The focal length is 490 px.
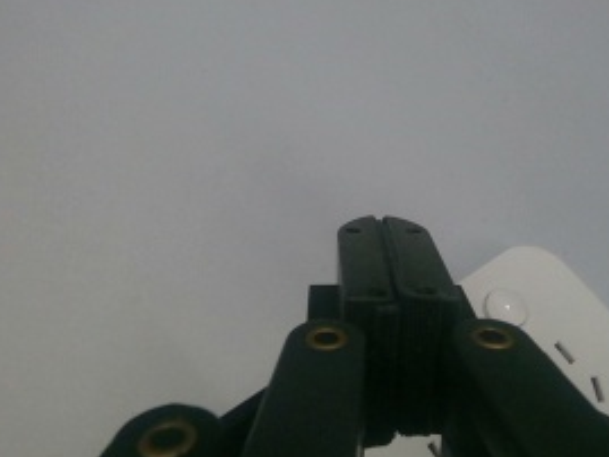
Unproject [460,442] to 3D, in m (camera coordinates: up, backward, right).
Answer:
(-0.031, -0.070, 0.023)

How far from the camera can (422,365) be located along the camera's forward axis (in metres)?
0.078

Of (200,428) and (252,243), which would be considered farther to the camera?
(252,243)

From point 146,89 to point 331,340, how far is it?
20.6 centimetres

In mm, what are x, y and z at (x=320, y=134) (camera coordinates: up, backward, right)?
(44, -231, 8)

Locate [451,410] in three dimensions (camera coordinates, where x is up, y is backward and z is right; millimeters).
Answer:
(-27, -72, 22)

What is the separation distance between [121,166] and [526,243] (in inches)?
7.09

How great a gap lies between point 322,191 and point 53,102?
13.6 centimetres

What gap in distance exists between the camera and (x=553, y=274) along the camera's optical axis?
6.60 inches

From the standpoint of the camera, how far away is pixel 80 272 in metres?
0.197

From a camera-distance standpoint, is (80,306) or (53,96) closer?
(80,306)

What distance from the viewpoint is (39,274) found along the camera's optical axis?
19.7 centimetres

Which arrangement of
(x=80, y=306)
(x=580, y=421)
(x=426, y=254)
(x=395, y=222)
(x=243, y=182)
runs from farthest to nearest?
(x=243, y=182) > (x=80, y=306) > (x=395, y=222) > (x=426, y=254) > (x=580, y=421)

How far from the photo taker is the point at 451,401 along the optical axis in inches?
2.82

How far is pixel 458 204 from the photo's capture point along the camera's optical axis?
215 millimetres

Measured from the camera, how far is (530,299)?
0.163m

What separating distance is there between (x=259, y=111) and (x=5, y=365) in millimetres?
147

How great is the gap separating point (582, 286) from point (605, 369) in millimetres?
29

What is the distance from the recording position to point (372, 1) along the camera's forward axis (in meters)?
0.275

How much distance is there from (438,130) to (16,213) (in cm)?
19.1

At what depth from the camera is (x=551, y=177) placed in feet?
0.734

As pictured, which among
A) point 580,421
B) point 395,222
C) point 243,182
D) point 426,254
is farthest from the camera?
point 243,182

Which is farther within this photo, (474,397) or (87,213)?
(87,213)
